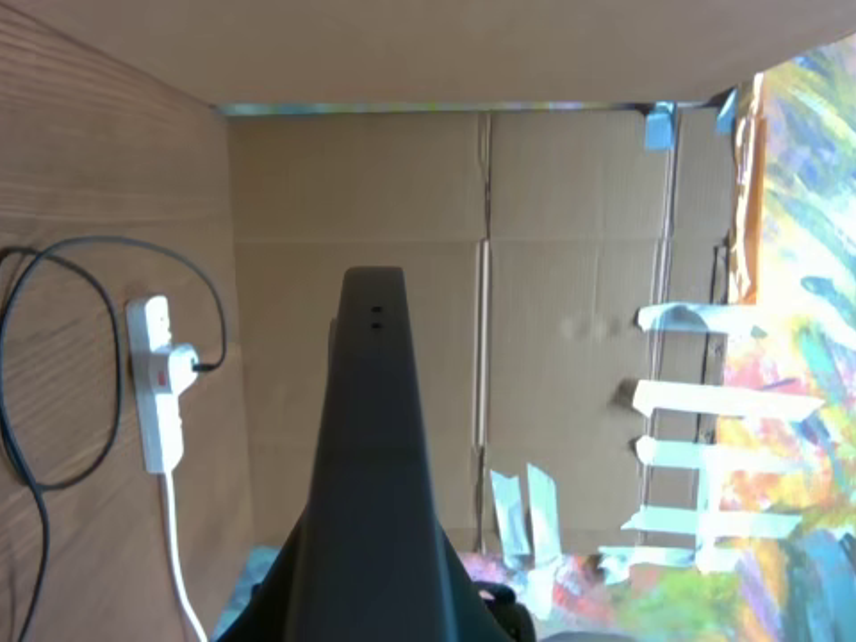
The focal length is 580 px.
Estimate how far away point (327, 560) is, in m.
0.071
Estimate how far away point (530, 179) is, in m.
0.968
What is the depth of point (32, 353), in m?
0.477
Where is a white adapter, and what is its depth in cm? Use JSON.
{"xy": [166, 362], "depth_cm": 63.2}
